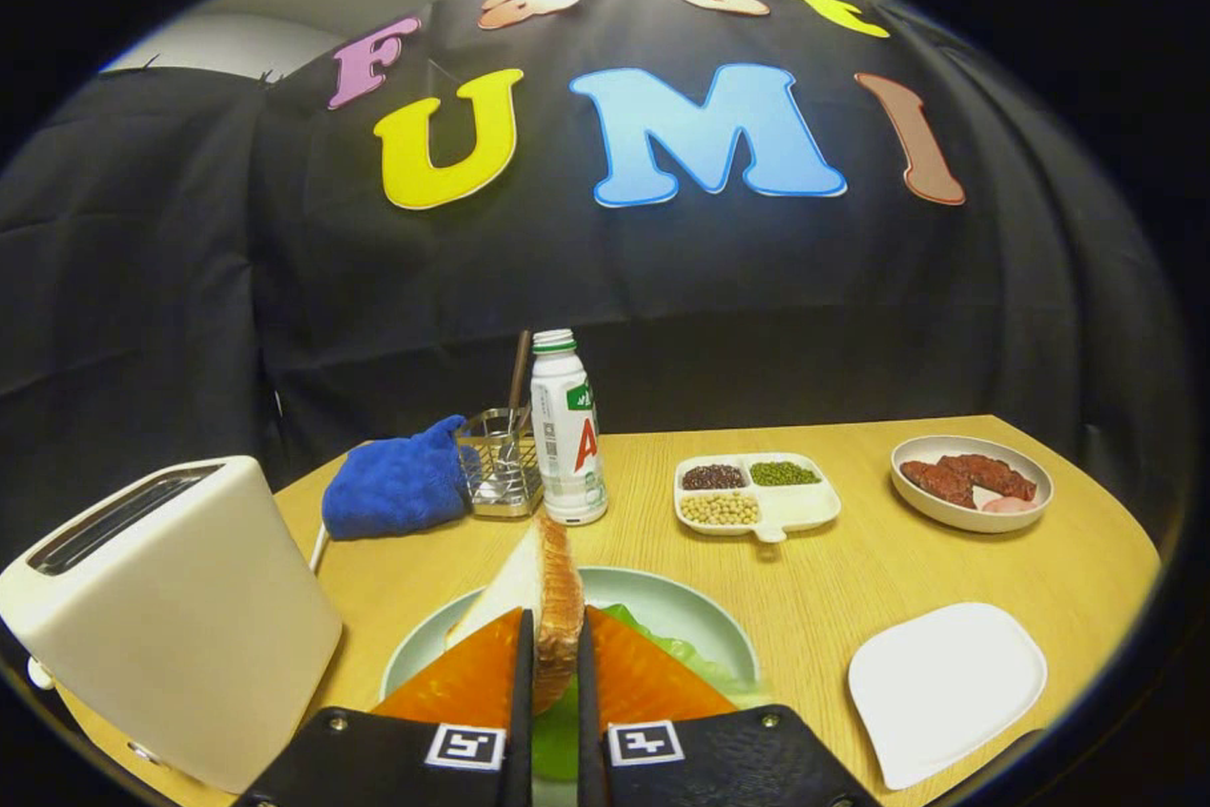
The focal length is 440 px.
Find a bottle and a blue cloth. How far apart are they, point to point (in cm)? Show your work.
Bottle: pixel (569, 430), depth ≈ 38.7 cm
Blue cloth: pixel (396, 486), depth ≈ 41.0 cm
Difference across the image ≈ 18.2 cm
Depth difference = 41.0 - 38.7 = 2.3 cm
Total distance = √(difference across the image² + depth difference²) = √(18.2² + 2.3²) = 18.3 cm
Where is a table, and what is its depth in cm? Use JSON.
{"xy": [893, 570], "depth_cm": 25.2}
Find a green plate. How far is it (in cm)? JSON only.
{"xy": [686, 606], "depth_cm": 24.6}
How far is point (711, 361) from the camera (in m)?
0.574
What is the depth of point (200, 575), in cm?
13.8
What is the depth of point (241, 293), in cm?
76.5
